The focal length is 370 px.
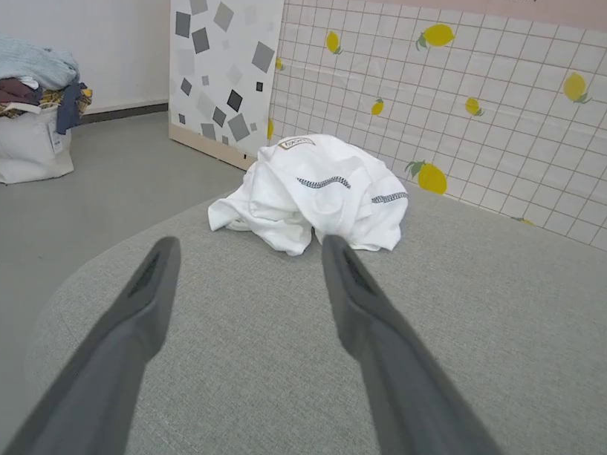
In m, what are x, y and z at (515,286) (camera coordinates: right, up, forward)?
(0.200, -0.057, 0.385)

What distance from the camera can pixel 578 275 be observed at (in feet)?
1.404

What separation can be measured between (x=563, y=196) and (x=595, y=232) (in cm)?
10.8

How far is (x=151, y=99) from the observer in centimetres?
183.2

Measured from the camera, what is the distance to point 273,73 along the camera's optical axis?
1202 millimetres

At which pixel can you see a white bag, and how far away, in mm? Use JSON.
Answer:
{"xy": [17, 146], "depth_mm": 989}

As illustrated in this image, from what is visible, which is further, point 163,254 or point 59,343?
point 59,343

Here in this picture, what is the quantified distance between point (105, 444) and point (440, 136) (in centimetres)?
109.2

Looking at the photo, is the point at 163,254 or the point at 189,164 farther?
the point at 189,164

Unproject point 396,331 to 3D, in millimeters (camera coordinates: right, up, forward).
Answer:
(19, -22, 81)

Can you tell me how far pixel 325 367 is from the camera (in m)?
0.273

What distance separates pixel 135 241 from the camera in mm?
382

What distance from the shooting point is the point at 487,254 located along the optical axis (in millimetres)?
432

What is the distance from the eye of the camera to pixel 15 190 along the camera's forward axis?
1.052 meters

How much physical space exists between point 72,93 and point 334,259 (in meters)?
1.317

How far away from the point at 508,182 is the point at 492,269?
27.10 inches

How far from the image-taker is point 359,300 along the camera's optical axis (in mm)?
90

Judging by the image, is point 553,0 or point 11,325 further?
point 553,0
